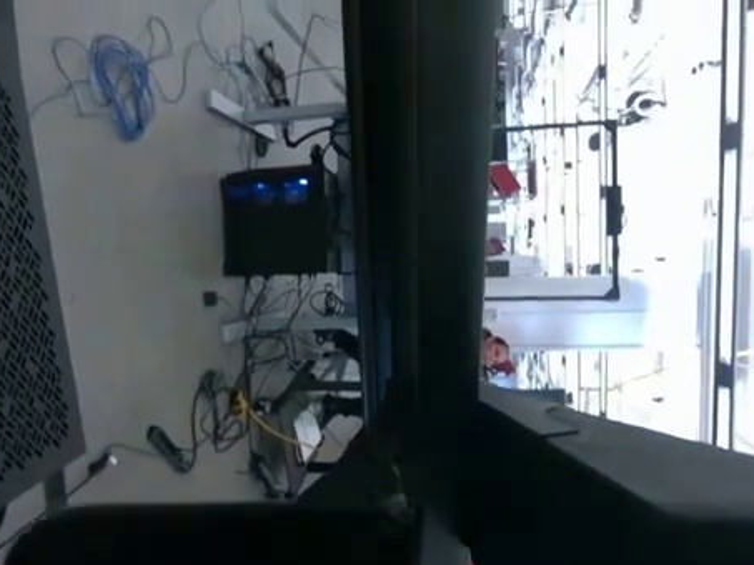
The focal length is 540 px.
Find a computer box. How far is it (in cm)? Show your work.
Pixel: (280, 232)
Opposite edges: (223, 222), (333, 218)
Span in the image = sqrt((333 - 223)^2 + (222 - 218)^2) = 110 px
Real span: about 50.7 cm
Depth = focal length * real span / span in the image = 540 * 50.7 / 110 = 248.9 cm
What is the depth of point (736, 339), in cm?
325.0
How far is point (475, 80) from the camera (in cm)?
6.9
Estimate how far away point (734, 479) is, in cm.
4.7
